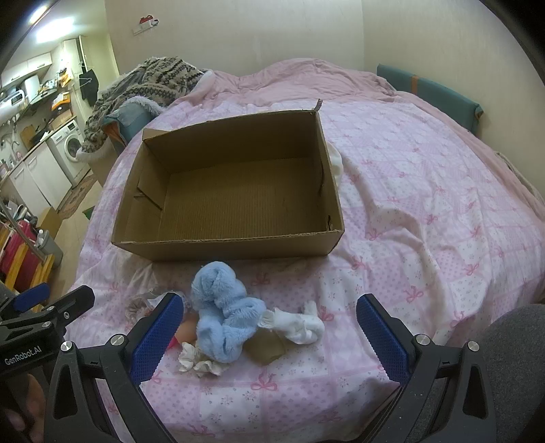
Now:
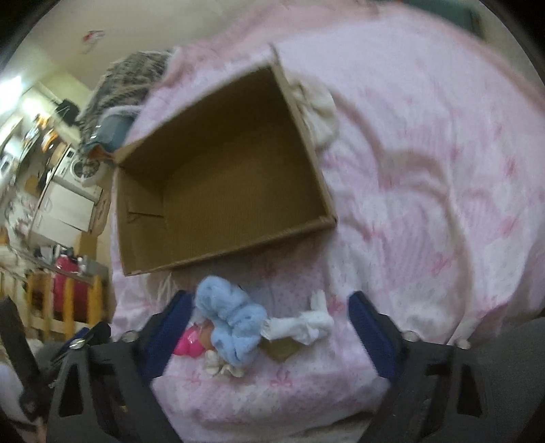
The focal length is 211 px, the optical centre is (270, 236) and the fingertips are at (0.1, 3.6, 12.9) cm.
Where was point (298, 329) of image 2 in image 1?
[293, 328]
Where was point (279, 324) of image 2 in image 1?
[282, 316]
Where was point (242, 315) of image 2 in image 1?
[242, 304]
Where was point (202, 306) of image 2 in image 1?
[201, 289]
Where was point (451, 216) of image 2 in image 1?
[424, 260]
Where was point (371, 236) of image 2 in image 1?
[358, 266]
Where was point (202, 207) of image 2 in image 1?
[206, 211]
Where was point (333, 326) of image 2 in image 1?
[324, 332]
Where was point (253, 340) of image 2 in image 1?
[249, 332]
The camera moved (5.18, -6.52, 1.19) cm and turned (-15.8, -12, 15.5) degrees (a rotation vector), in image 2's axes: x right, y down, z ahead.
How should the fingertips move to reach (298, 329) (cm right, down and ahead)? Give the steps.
Same point in image 1: (293, 328)
Lens distortion: small
With the camera's turn undone = (293, 328) rotated by (15.8, 12, -15.5) degrees = (352, 253)
Parallax in y = 253 - 329 = -76 px
Pixels from centre = 253 - 236 = 17 px
Depth = (focal length · move down - pixels from centre · move ahead) / parallax = (211 · (-6.52) - 17 · 1.19) / (-76) = (-1375.72 - 20.23) / (-76) = -1395.95 / (-76) = 18.4 cm
Right of the camera ≈ 2.6 cm
Down from the camera ≈ 8.8 cm
From the fingertips = (right, down, depth) - fingertips = (2.6, 8.8, 18.4) - (0.1, 3.6, 12.9) = (2.5, 5.2, 5.5) cm
Between the fingers? no
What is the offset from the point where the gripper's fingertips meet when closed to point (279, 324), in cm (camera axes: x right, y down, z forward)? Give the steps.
Same point in image 1: (282, 316)
Lens distortion: small
With the camera's turn undone = (282, 316) rotated by (15.8, 12, -15.5) degrees = (338, 245)
Parallax in y = 245 - 324 = -79 px
Pixels from centre = 245 - 236 = 9 px
Depth = (focal length · move down - pixels from centre · move ahead) / parallax = (211 · (-6.52) - 9 · 1.19) / (-79) = (-1375.72 - 10.71) / (-79) = -1386.43 / (-79) = 17.5 cm
Right of the camera ≈ 0.8 cm
Down from the camera ≈ 7.9 cm
From the fingertips = (right, down, depth) - fingertips = (0.8, 7.9, 17.5) - (0.1, 3.6, 12.9) = (0.7, 4.3, 4.6) cm
Between the fingers? no
